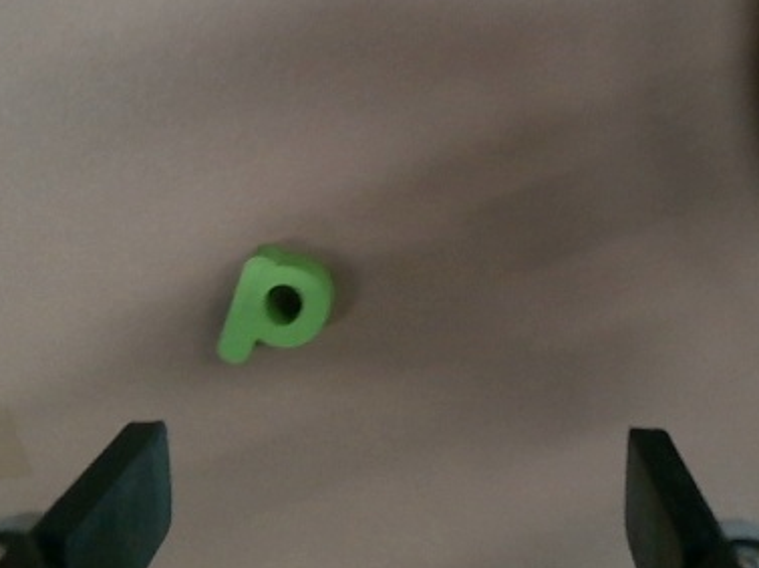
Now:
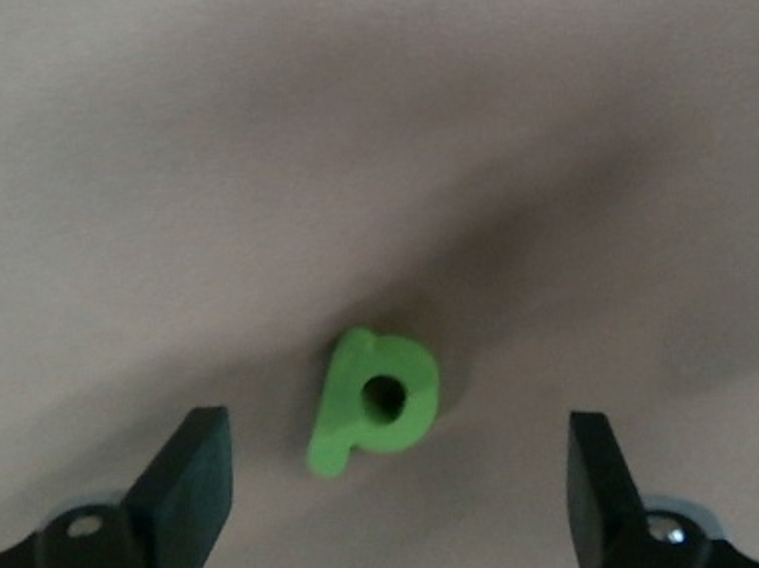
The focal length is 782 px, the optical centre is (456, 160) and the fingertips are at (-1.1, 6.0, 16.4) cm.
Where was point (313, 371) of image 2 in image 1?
[228, 274]
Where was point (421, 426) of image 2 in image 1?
[314, 328]
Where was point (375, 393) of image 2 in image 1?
[276, 297]
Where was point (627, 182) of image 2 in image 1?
[504, 151]
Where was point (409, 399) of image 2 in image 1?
[305, 306]
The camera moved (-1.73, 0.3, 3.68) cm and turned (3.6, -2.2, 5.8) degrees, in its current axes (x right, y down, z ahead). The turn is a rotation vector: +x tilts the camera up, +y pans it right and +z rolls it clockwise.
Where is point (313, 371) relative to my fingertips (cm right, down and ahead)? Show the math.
Match in image 1: (228, 274)
Lens distortion: small
Without the rotation = (228, 274) rotated by (-3.6, 2.2, -5.8) degrees = (273, 344)
Disparity in x = 273 - 313 = -40 px
Pixels from centre = 273 - 456 = -183 px
Depth = (focal length × move right - pixels from centre × move ahead) / disparity = (782 × (-1.73) - (-183) × 3.68) / (-40) = (-1352.86 - (-673.44)) / (-40) = -679.42 / (-40) = 17.0 cm
Right of the camera = (x - centre x) × depth / focal length = (313 - 456) × 17.0 / 782 = -3.1 cm
Down from the camera = (y - centre y) × depth / focal length = (371 - 160) × 17.0 / 782 = 4.6 cm
From the fingertips = (right, down, depth) - fingertips = (-3.1, 4.6, 17.0) - (-1.1, 6.0, 16.4) = (-2.0, -1.4, 0.6) cm
Would the fingertips close on that exact spot? maybe
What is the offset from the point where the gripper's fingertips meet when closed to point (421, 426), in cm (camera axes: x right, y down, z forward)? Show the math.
Match in image 1: (314, 328)
Lens distortion: small
Without the rotation = (314, 328) rotated by (-3.6, 2.2, -5.8) degrees = (363, 391)
Disparity in x = 363 - 421 = -58 px
Pixels from centre = 363 - 456 = -93 px
Depth = (focal length × move right - pixels from centre × move ahead) / disparity = (782 × (-1.73) - (-93) × 3.68) / (-58) = (-1352.86 - (-342.24)) / (-58) = -1010.62 / (-58) = 17.4 cm
Right of the camera = (x - centre x) × depth / focal length = (421 - 456) × 17.4 / 782 = -0.8 cm
Down from the camera = (y - centre y) × depth / focal length = (426 - 160) × 17.4 / 782 = 5.9 cm
From the fingertips = (right, down, depth) - fingertips = (-0.8, 5.9, 17.4) - (-1.1, 6.0, 16.4) = (0.3, -0.1, 1.0) cm
Would the fingertips close on that exact spot? maybe
